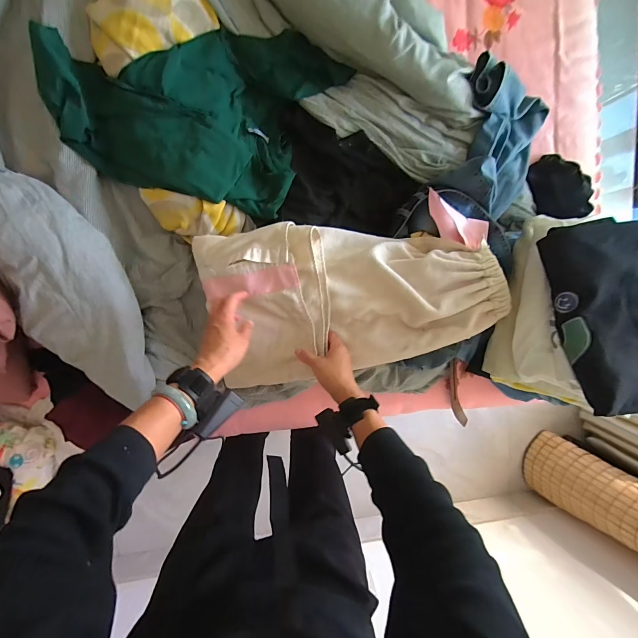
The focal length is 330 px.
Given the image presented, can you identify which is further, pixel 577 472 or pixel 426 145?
pixel 577 472

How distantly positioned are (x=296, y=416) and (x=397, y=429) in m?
0.675

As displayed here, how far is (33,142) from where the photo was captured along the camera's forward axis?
0.588m

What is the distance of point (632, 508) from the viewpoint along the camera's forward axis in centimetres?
100.1

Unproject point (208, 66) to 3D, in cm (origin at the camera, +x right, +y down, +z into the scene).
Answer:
(-18.7, -42.9, 55.6)

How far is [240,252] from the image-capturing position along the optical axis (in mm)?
532

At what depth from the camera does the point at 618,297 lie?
1.590ft

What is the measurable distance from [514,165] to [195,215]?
2.034 ft

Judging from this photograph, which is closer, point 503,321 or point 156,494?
point 503,321

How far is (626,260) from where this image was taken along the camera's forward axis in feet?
1.645

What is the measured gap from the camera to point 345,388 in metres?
0.484

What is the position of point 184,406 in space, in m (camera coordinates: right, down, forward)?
(-0.160, 0.104, 0.390)

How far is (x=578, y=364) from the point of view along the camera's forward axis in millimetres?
486

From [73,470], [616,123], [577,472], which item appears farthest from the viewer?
[616,123]

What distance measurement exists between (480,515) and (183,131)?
4.781 feet

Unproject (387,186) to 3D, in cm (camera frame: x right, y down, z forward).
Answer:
(13.5, -26.0, 64.4)

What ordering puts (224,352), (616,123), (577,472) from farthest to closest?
(616,123), (577,472), (224,352)

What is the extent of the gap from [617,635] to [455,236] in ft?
3.674

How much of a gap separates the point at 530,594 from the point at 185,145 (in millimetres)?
1457

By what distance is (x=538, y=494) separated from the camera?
128.9 cm

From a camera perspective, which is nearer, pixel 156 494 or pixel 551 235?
pixel 551 235

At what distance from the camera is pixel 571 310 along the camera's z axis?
19.42 inches

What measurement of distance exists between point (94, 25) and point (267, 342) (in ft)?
1.942
